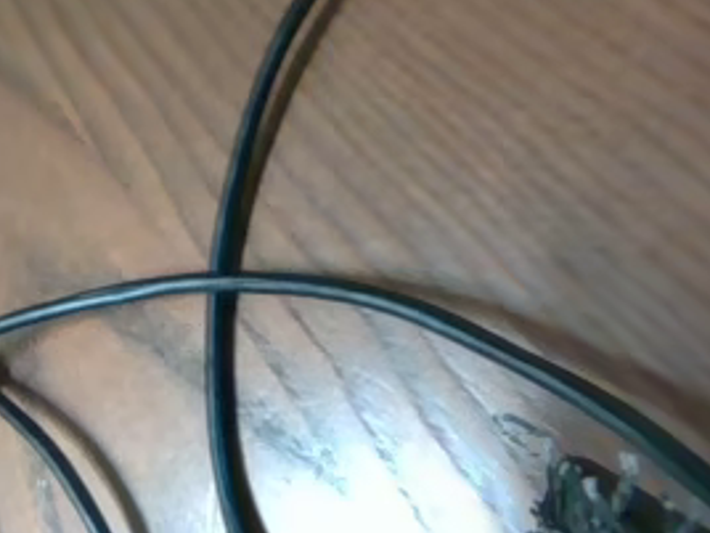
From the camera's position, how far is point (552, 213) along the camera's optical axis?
0.539ft

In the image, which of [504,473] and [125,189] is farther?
[125,189]

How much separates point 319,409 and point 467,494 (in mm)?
33

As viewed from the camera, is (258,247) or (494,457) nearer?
(494,457)

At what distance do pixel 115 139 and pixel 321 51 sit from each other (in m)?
0.06

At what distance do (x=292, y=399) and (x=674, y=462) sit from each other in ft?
0.23

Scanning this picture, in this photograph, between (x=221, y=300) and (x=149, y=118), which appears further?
(x=149, y=118)

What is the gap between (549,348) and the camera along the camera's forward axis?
0.526 feet

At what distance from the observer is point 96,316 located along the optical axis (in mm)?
207

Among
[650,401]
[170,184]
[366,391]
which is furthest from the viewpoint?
[170,184]

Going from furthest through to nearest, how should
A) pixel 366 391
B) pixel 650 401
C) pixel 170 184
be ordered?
1. pixel 170 184
2. pixel 366 391
3. pixel 650 401

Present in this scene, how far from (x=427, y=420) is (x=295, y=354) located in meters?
0.03

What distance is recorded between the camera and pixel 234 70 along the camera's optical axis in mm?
202

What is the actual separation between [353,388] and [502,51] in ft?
0.23

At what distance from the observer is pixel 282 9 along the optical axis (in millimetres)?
199

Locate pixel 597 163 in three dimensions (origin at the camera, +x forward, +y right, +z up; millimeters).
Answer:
(162, 41, 18)

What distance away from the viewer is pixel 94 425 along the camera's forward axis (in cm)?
20.2

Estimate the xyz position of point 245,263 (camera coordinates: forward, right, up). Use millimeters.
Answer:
(191, -25, 1)

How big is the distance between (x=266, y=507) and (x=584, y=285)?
0.07 m

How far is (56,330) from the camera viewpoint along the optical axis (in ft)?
0.70

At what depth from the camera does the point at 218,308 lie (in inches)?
7.44

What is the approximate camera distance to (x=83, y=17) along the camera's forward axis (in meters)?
0.23

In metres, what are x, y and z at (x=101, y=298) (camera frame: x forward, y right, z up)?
(0.202, -0.061, -0.008)
